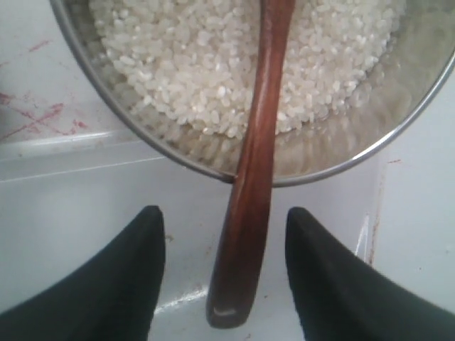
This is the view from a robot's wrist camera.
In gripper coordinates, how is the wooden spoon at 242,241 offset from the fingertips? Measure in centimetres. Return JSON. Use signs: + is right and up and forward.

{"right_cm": 0.6, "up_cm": 0.2, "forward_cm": 0.0}

